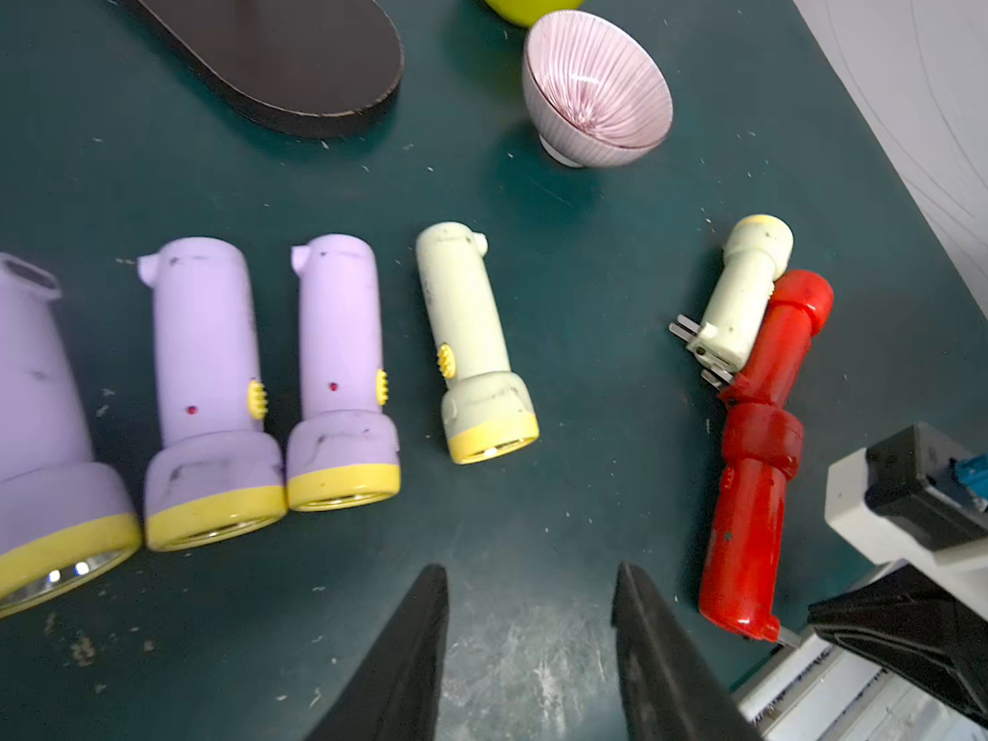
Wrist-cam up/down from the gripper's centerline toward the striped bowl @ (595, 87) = Up.
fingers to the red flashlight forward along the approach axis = 16 cm.
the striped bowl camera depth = 35 cm.
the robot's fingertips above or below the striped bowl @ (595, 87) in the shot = Below.
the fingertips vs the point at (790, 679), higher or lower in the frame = Higher.
